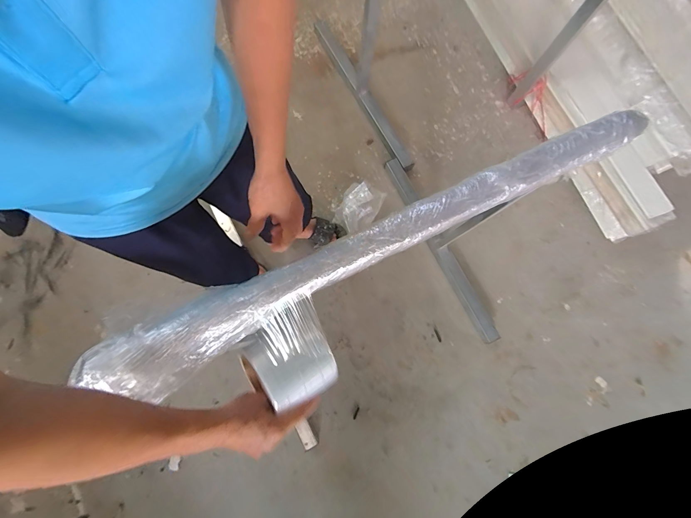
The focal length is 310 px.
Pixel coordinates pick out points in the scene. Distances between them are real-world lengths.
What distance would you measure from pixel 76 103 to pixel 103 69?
0.028 m

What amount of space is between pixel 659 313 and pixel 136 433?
149.1 centimetres

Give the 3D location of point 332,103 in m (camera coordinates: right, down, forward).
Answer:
(-0.058, -0.683, 1.343)

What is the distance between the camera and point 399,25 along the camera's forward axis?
1.393m

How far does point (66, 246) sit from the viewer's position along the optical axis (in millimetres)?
1133

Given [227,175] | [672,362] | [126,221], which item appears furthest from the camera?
[672,362]

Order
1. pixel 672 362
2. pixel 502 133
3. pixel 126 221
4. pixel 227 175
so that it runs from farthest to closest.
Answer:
pixel 502 133, pixel 672 362, pixel 227 175, pixel 126 221

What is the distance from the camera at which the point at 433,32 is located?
1384 mm

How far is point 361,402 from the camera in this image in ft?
3.506

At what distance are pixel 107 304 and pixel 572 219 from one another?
5.711 ft

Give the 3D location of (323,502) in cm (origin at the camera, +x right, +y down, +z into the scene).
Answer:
(-7.1, 77.4, 97.1)

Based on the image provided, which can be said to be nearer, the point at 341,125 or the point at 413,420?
the point at 413,420

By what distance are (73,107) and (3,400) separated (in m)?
0.212

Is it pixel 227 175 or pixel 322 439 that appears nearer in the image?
pixel 227 175

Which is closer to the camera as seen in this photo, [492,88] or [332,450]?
[332,450]

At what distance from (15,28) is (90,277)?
1.255 metres

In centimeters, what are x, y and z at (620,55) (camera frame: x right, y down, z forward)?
(93.0, -68.7, 103.2)

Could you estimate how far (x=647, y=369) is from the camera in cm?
101.3

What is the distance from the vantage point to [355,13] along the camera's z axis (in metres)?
1.467

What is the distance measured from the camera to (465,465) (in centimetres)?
97.6

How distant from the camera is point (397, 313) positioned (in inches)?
45.13

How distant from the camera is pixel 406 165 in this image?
1250mm

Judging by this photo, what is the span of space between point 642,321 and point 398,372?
33.73 inches
